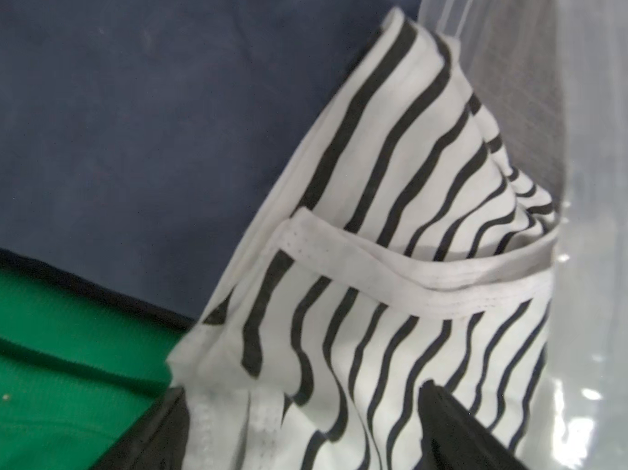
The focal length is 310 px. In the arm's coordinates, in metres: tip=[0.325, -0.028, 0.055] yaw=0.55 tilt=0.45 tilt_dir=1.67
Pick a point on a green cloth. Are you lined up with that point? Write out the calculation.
Green cloth: at (5, 376)
Where the gripper would land: (278, 363)
Error right in the picture ~ -0.092 m
Error up in the picture ~ 0.006 m (measured parallel to the ground, though from here the point appears below the landing spot)
Picture right, in the arm's axes = (cos(yaw), sin(yaw)) = (cos(0.55), sin(0.55)) = (0.853, 0.523)
Picture up, in the arm's axes = (-sin(yaw), cos(yaw)) = (-0.523, 0.853)
Move = error right * picture right + error up * picture up = -0.092 * (0.853, 0.523) + 0.006 * (-0.523, 0.853) = (-0.082, -0.043) m
New position = tip + move = (0.325, -0.028) + (-0.082, -0.043) = (0.243, -0.071) m
Distance to move = sqrt((-0.082)**2 + (-0.043)**2) = 0.093 m
Lined up (within 0.02 m)? 0.093 >= 0.02, so no
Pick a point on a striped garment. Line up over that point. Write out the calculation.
Striped garment: at (384, 287)
Where the gripper would land: (278, 363)
Error right in the picture ~ 0.046 m
Error up in the picture ~ 0.027 m
Picture right, in the arm's axes = (cos(yaw), sin(yaw)) = (cos(0.55), sin(0.55)) = (0.853, 0.523)
Picture up, in the arm's axes = (-sin(yaw), cos(yaw)) = (-0.523, 0.853)
Move = error right * picture right + error up * picture up = 0.046 * (0.853, 0.523) + 0.027 * (-0.523, 0.853) = (0.025, 0.047) m
New position = tip + move = (0.325, -0.028) + (0.025, 0.047) = (0.350, 0.019) m
Distance to move = sqrt(0.025**2 + 0.047**2) = 0.053 m
Lined up to begin with (within 0.02 m)? 0.053 >= 0.02, so no
